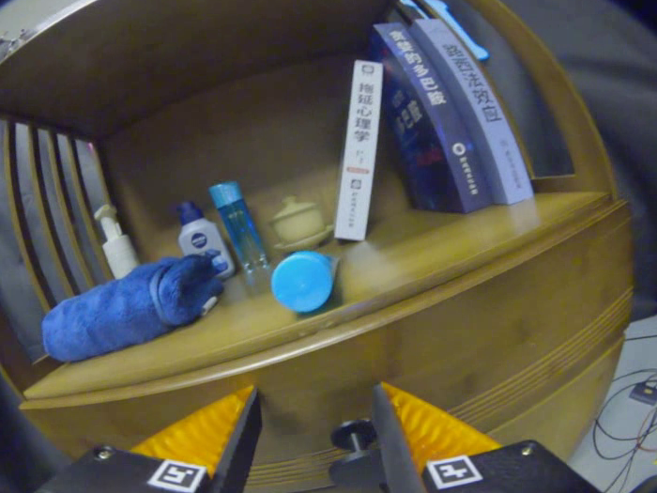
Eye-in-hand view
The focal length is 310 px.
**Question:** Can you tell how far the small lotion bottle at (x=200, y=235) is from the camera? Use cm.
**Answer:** 40.7

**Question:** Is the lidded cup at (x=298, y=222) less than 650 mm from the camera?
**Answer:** Yes.

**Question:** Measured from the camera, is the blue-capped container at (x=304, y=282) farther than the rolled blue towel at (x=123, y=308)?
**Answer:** No.

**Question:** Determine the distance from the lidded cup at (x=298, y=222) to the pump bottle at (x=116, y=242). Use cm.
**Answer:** 26.6

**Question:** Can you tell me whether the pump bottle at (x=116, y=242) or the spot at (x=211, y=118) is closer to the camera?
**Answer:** pump bottle at (x=116, y=242)

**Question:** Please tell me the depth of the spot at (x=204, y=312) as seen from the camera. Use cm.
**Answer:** 22.9

